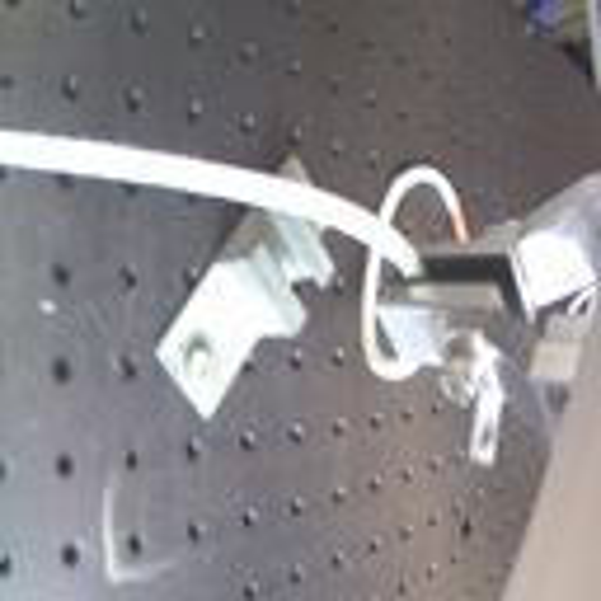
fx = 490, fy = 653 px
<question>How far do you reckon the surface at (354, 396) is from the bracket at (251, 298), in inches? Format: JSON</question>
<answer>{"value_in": 2.9}</answer>
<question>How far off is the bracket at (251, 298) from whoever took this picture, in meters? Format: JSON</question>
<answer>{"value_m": 0.186}</answer>
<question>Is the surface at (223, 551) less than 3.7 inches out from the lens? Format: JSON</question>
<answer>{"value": false}</answer>
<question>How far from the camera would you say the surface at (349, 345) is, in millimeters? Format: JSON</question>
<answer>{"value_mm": 231}</answer>
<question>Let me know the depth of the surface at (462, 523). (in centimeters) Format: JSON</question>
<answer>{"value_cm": 29.4}</answer>
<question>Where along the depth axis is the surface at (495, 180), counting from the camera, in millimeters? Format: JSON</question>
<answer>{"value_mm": 320}</answer>
